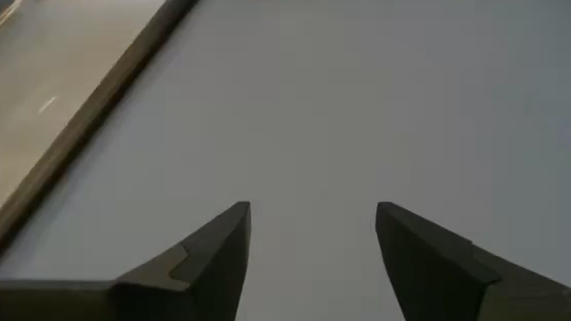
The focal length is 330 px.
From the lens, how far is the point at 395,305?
0.751 feet

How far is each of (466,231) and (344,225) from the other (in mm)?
89

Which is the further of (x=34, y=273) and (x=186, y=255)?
(x=34, y=273)

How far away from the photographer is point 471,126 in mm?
286

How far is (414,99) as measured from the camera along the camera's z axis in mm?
311

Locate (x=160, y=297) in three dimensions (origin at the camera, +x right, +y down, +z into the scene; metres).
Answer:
(-0.017, 0.018, 0.044)

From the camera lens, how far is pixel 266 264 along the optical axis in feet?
0.851

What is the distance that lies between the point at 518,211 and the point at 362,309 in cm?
13.7

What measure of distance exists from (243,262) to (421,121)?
254mm

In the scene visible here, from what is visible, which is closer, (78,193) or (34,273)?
(34,273)

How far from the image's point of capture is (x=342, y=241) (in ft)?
0.846

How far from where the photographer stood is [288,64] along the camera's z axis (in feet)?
1.198

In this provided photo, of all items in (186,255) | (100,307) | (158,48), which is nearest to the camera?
(100,307)

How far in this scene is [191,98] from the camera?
367 mm

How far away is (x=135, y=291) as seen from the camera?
3.8 cm

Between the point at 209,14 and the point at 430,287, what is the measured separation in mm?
448

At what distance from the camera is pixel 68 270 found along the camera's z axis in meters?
0.289

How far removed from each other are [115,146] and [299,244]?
22.8 centimetres

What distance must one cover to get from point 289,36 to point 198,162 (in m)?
0.186

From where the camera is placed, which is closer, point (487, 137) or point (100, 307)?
point (100, 307)

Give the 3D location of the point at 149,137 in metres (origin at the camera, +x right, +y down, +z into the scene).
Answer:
(-0.145, -0.025, 0.350)

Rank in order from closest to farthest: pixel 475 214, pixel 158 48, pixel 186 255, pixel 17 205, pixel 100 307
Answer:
1. pixel 100 307
2. pixel 186 255
3. pixel 475 214
4. pixel 17 205
5. pixel 158 48

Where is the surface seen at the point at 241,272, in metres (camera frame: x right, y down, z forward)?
(-0.012, 0.031, 0.091)
